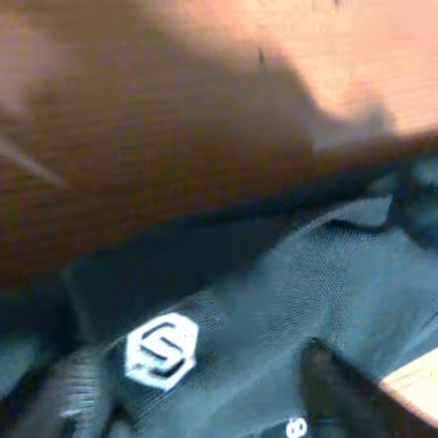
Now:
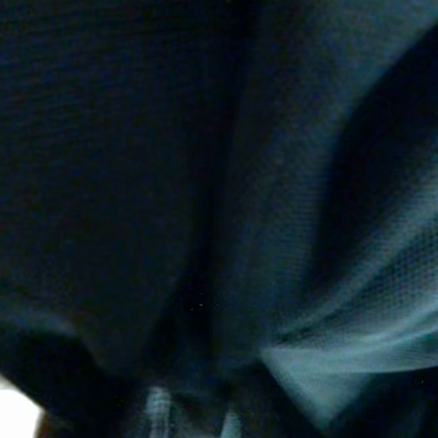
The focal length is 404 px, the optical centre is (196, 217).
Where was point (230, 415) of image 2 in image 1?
on the gripper
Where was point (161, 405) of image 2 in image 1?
on the gripper
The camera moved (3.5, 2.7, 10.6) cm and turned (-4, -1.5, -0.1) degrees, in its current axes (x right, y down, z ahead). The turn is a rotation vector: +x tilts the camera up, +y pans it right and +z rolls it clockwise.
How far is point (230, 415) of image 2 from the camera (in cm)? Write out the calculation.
Match in image 1: it moves with the camera, so can't triangulate
Depth ≈ 6.0 cm
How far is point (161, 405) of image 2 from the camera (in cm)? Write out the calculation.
Match in image 1: it moves with the camera, so can't triangulate
Depth ≈ 6.3 cm
